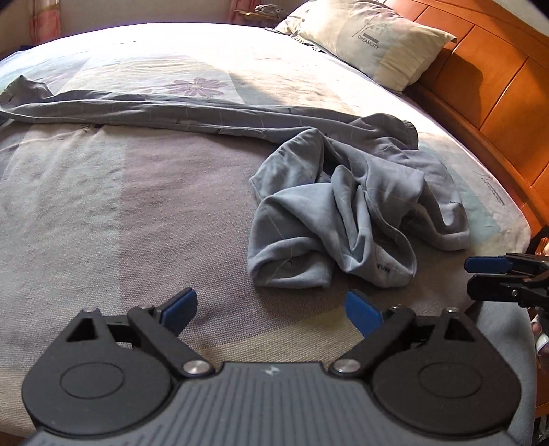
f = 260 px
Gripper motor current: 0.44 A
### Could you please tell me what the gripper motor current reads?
0.44 A

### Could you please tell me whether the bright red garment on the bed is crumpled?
The garment on the bed is crumpled, but it is grey rather than bright red.

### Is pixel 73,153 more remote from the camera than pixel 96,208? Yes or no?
yes

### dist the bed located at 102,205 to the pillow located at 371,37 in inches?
Around 37.9 inches, point to point.

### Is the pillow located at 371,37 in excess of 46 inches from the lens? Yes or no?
no

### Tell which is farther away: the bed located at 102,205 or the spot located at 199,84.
The spot located at 199,84 is further away.

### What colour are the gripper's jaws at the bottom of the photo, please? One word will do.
Black

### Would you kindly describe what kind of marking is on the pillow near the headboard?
Printed dark lettering

